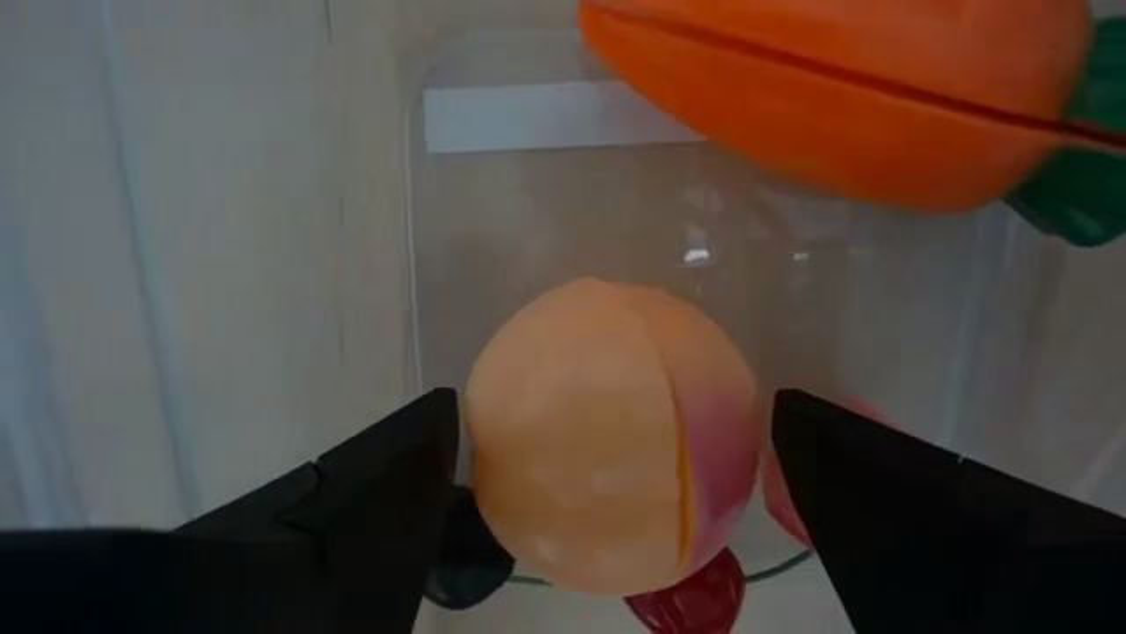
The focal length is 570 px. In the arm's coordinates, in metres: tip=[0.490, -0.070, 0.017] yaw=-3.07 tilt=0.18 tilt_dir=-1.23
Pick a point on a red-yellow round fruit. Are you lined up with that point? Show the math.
Red-yellow round fruit: at (606, 448)
Spot straight below the gripper: (619, 422)
Offset right in the picture ≈ -0.003 m
Offset up in the picture ≈ 0.001 m
Picture right, in the arm's axes = (cos(yaw), sin(yaw)) = (cos(-3.07), sin(-3.07)) = (-0.997, -0.072)
Picture up, in the arm's axes = (-sin(yaw), cos(yaw)) = (0.072, -0.997)
Move = offset right × picture right + offset up × picture up = -0.003 × (-0.997, -0.072) + 0.001 × (0.072, -0.997) = (0.003, -0.001) m
Target = tip + move = (0.490, -0.070) + (0.003, -0.001) = (0.493, -0.071) m
Length of the move = √(0.003² + (-0.001)²) = 0.003 m
Lined up (within 0.02 m)? 0.003 < 0.02, so yes
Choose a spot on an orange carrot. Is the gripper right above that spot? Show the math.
Orange carrot: at (845, 88)
Spot straight below the gripper: (619, 422)
Offset right in the picture ≈ 0.029 m
Offset up in the picture ≈ 0.056 m
Picture right, in the arm's axes = (cos(yaw), sin(yaw)) = (cos(-3.07), sin(-3.07)) = (-0.997, -0.072)
Picture up, in the arm's axes = (-sin(yaw), cos(yaw)) = (0.072, -0.997)
Move = offset right × picture right + offset up × picture up = 0.029 × (-0.997, -0.072) + 0.056 × (0.072, -0.997) = (-0.025, -0.058) m
Target = tip + move = (0.490, -0.070) + (-0.025, -0.058) = (0.465, -0.128) m
Length of the move = √((-0.025)² + (-0.058)²) = 0.063 m
Lined up (within 0.02 m)? 0.063 ≥ 0.02, so no
